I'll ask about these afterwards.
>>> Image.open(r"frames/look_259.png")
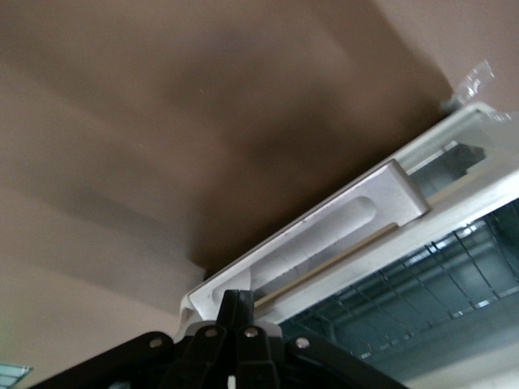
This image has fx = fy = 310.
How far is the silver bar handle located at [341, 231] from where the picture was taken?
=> Depth: 0.221 m.
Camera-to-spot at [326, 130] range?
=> The depth is 0.281 m.
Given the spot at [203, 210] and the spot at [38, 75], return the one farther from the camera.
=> I think the spot at [203, 210].
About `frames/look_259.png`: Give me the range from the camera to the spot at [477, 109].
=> 0.247 m, roughly.
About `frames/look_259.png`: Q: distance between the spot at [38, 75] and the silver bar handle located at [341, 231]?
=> The distance is about 0.239 m.
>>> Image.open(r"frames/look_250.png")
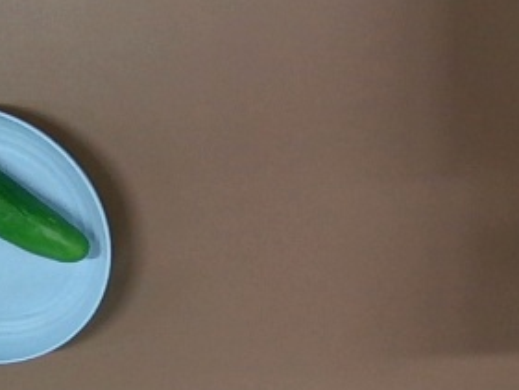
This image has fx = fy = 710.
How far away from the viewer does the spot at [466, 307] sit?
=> Roughly 0.606 m from the viewpoint.
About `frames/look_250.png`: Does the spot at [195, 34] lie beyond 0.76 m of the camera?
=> nope
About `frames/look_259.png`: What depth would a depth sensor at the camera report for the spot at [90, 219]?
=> Looks like 0.308 m.
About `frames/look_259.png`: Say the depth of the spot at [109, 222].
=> Depth: 0.315 m.
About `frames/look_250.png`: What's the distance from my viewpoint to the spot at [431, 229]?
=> It's roughly 0.591 m from the lens.
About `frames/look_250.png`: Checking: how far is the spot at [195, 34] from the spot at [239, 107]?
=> Around 0.067 m.
